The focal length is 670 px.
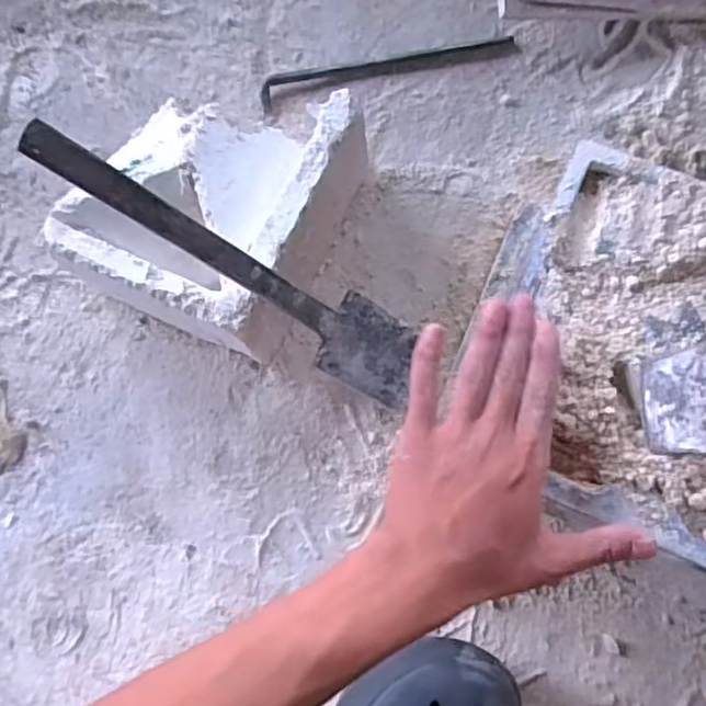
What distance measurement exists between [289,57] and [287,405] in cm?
31.9

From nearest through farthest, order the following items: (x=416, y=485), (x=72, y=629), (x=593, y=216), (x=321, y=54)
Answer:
(x=416, y=485) → (x=593, y=216) → (x=72, y=629) → (x=321, y=54)

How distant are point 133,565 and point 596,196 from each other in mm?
431

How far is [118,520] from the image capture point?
0.523 metres

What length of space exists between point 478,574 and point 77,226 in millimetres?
371

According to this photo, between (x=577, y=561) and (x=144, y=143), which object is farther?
(x=144, y=143)

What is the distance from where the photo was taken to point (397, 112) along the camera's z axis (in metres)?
0.592

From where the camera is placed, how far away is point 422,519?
0.349 m

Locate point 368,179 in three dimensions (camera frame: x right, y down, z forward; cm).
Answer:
(1.4, -15.1, 57.9)

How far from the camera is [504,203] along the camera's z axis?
22.59 inches

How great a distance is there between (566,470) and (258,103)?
416mm

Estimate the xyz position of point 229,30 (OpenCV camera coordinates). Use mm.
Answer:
(-115, -302, 624)

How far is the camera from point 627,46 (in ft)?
1.959

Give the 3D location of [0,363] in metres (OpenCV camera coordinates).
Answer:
(-0.301, 0.009, 0.569)

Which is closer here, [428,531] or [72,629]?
[428,531]

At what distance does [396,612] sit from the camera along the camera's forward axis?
0.323m

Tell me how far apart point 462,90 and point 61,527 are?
502 millimetres

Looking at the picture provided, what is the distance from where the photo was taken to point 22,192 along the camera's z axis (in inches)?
24.37

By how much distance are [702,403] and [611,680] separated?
268 millimetres

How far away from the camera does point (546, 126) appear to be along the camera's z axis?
1.930ft

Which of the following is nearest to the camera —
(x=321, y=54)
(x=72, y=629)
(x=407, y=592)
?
(x=407, y=592)

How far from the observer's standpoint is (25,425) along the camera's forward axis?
0.551m

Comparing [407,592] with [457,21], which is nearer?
[407,592]
